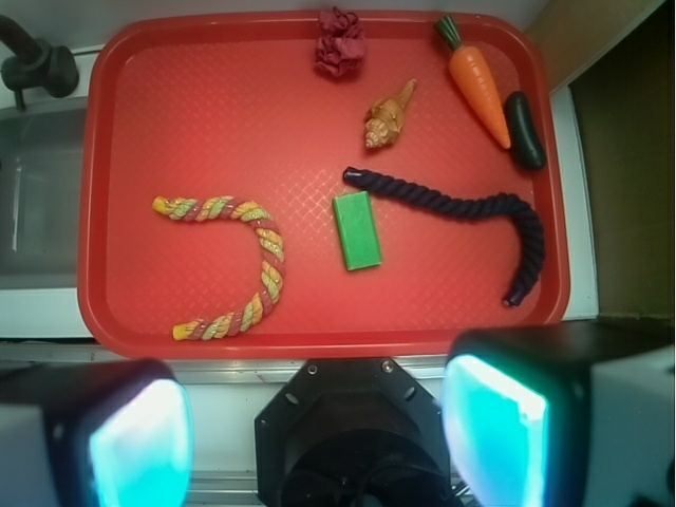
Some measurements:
Input: Please report the distance between the lens and the red tray at (202, 127).
Output: Depth: 30.2 cm.
Input: What's the distance to the toy carrot at (475, 86) from the camera position?
Output: Approximately 28.7 cm.
Input: how far away is the spot at pixel (417, 277) from the camera in this shot
Output: The camera is 29.2 cm from the spot at pixel (417, 277).
Input: Can you tell how far the green block at (358, 231) is from the camera?
Output: Depth: 28.5 cm.
Input: Taking depth into account, what's the distance between the red tray at (202, 127) and the red paper at (340, 43)?
Output: It's about 13.9 cm.
Input: need distance the spot at pixel (62, 172) to the toy carrot at (475, 86)
Output: Best guess: 37.7 cm.
Input: what depth is the spot at pixel (277, 95) at
Output: The depth is 30.5 cm.
Input: Find the depth of the red paper at (340, 43).
Output: 28.8 cm from the camera.
